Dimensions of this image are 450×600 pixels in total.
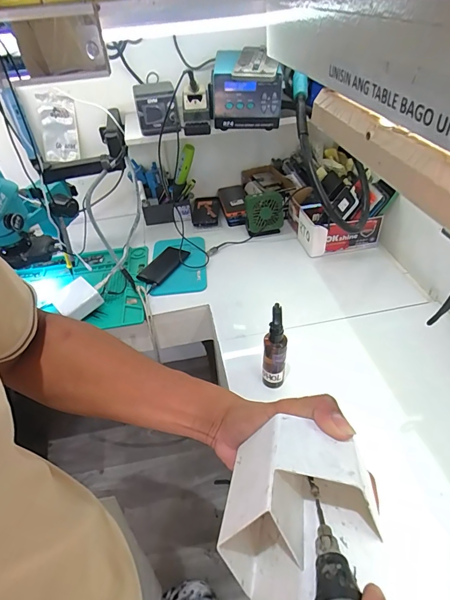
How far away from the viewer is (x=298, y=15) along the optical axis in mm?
466

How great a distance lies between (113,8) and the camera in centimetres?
57.0

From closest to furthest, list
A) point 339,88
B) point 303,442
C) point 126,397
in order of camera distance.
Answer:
point 303,442
point 126,397
point 339,88

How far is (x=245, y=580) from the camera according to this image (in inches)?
10.17

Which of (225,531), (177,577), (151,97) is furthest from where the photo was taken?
(177,577)

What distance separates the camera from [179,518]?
1.200 m

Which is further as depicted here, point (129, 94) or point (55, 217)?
point (129, 94)

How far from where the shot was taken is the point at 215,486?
1.249 meters

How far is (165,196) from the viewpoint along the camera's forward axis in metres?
0.993

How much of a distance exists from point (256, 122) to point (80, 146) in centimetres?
47.3

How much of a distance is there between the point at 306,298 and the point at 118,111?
627 mm

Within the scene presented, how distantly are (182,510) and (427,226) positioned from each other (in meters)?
1.151

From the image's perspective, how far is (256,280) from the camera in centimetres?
83.6

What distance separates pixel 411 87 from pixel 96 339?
376mm

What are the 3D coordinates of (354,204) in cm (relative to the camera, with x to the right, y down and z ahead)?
(29.5, -21.7, 81.3)

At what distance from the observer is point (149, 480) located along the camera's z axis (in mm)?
1294

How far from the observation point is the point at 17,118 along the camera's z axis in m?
0.783

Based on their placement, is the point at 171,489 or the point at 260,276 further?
the point at 171,489

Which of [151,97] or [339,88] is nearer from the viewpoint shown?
[339,88]

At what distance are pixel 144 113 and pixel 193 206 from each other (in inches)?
13.53

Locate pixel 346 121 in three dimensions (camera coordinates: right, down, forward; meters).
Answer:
(0.134, -0.197, 0.395)

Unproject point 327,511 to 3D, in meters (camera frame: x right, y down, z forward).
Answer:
(0.078, 0.160, 0.269)

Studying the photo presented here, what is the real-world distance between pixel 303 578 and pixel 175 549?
1111 millimetres
